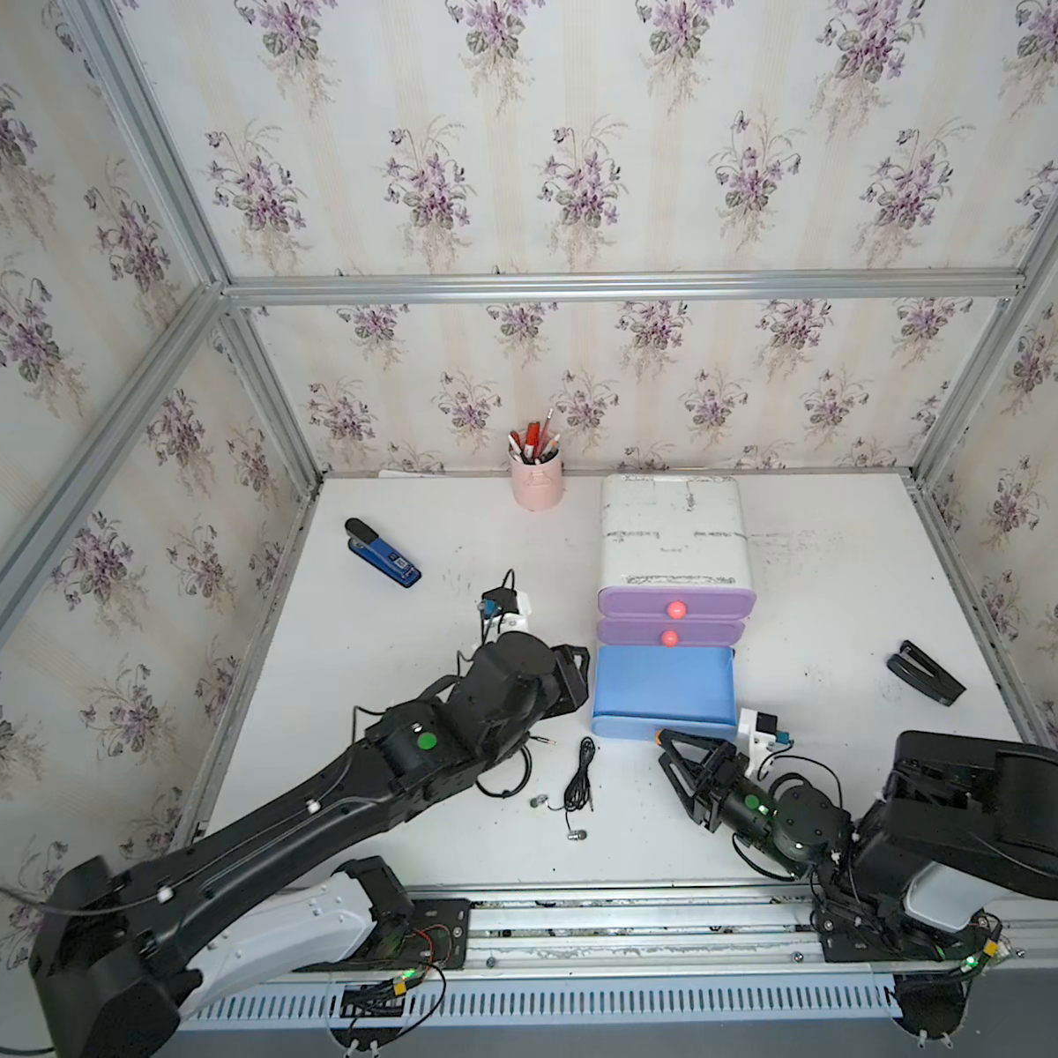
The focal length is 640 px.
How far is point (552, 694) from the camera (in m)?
0.57
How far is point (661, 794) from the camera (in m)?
0.85
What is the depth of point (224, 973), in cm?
48.6
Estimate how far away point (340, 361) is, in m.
1.07
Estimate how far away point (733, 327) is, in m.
1.05
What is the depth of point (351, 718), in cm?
51.7
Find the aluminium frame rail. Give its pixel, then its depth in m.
(531, 288), 0.969 m
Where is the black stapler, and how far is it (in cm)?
(912, 663), 95.3 cm
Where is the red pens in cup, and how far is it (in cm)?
(532, 448), 113.6 cm
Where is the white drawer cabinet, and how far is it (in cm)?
(657, 528), 85.0 cm
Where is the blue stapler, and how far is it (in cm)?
(364, 541), 107.2 cm
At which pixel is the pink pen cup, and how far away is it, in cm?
(539, 488), 113.6 cm
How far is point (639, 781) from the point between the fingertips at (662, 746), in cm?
10.4
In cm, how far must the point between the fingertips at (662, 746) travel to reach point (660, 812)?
11.1
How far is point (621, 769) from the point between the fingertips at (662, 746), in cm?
11.2
